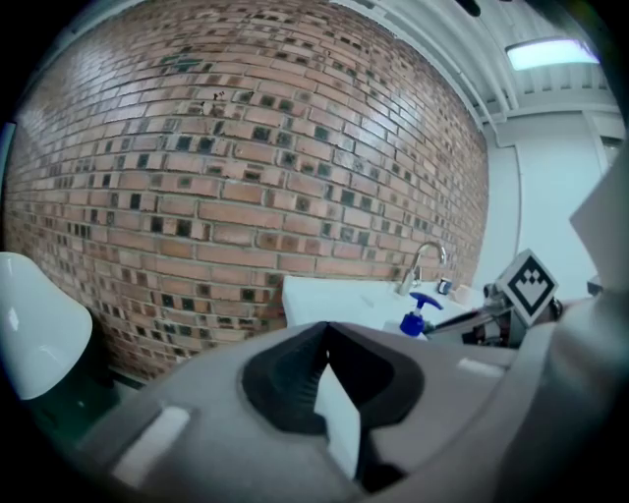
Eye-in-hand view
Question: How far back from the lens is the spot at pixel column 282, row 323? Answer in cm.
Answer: Approx. 48.5 cm.

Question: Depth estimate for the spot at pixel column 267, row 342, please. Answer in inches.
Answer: Approx. 2.9 in.

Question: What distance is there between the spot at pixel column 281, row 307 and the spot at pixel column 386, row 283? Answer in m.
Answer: Approx. 0.442 m.

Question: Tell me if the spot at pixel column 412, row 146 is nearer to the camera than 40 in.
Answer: Yes.

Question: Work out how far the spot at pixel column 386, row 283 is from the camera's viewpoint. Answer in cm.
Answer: Approx. 60.1 cm.

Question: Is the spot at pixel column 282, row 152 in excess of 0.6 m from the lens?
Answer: No.

